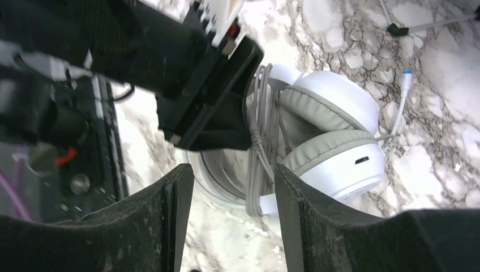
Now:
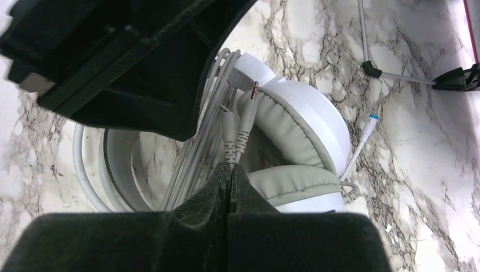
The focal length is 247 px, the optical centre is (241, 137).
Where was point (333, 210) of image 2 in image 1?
[365, 157]
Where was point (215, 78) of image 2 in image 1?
[258, 90]
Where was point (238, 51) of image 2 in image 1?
[269, 64]
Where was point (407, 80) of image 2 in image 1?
[442, 24]
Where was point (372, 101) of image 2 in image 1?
[407, 57]
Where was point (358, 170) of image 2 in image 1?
[408, 123]
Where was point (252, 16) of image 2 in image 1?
[277, 30]
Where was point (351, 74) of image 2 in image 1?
[378, 42]
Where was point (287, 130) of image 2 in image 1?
[314, 110]
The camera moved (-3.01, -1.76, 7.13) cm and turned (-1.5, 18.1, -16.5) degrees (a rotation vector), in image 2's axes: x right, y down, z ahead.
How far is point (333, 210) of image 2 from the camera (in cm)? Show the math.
Same point in image 1: (365, 157)
Lens distortion: small
Corrected for the turn = (365, 157) rotated by (1.5, -18.1, 16.5) degrees = (270, 170)
Parallax in x = 270 - 333 = -63 px
Pixels from centre = 270 - 241 = 29 px
Depth = (focal length * move right - pixels from centre * move ahead) / parallax = (247 * (-3.01) - 29 * 7.13) / (-63) = (-743.47 - 206.77) / (-63) = -950.24 / (-63) = 15.1 cm
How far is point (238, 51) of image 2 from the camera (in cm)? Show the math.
Same point in image 1: (269, 64)
Lens distortion: small
Corrected for the turn = (269, 64) rotated by (1.5, -18.1, 16.5) degrees = (212, 57)
Parallax in x = 212 - 238 = -26 px
Pixels from centre = 212 - 241 = -29 px
Depth = (focal length * move right - pixels from centre * move ahead) / parallax = (247 * (-3.01) - (-29) * 7.13) / (-26) = (-743.47 - (-206.77)) / (-26) = -536.7 / (-26) = 20.6 cm
